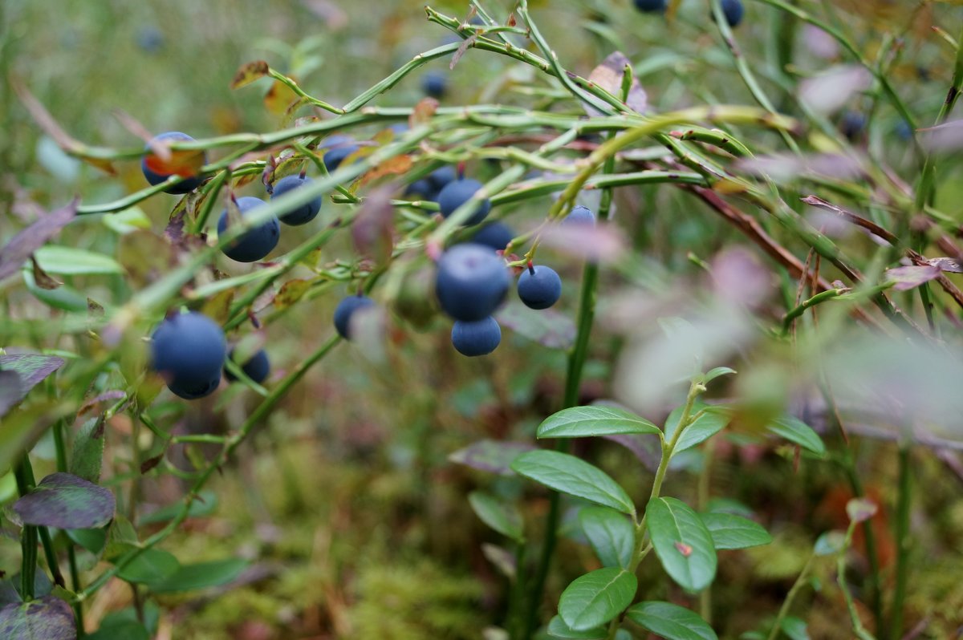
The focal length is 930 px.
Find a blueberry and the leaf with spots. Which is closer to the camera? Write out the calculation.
Blueberry: at (188, 353), depth: about 9.5 cm
Leaf with spots: at (66, 504), depth: about 11.5 cm
Comparison: 9.5 < 11.5
Closer: blueberry
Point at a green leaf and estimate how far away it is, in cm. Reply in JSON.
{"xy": [593, 423], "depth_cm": 12.3}
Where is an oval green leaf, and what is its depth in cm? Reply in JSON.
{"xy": [573, 478], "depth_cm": 12.9}
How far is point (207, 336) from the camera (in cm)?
9.6
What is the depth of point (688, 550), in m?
0.11
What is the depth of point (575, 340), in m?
0.16
